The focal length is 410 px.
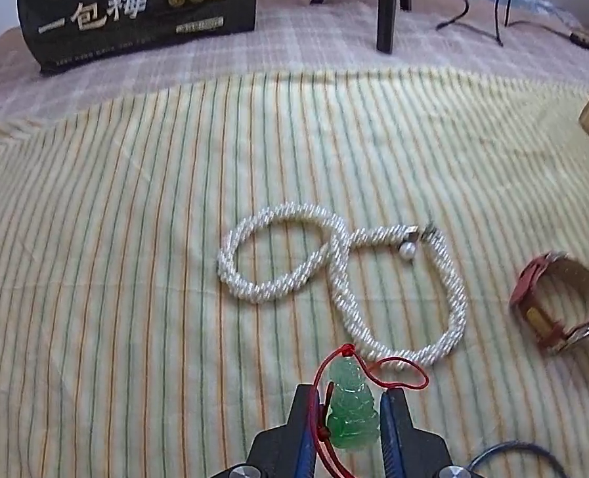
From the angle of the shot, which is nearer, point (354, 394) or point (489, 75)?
point (354, 394)

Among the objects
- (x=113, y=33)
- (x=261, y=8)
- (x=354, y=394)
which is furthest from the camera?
(x=261, y=8)

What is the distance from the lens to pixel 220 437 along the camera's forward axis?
157mm

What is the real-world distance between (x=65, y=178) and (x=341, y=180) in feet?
0.602

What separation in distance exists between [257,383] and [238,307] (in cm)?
3.9

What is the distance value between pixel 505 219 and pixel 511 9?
1.617 feet

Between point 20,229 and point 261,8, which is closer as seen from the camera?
point 20,229

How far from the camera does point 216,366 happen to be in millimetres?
175

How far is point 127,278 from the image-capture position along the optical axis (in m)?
0.200

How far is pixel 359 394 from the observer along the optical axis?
0.116 meters

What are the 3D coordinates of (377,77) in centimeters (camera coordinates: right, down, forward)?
(6.5, -13.7, 31.6)

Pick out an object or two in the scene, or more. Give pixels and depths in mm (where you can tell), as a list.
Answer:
- green jade pendant [352,414]: 112 mm
- thick white pearl necklace [346,276]
- red cord [346,473]
- black printed bag [136,7]: 319 mm

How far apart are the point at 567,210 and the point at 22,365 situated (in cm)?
35.2

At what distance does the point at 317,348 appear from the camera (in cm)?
18.1

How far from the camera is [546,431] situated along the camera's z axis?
0.155 meters

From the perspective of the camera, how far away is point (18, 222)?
21.9 centimetres

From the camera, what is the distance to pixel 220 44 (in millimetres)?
351

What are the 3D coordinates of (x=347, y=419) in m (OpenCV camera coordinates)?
(0.015, 0.053, 0.111)
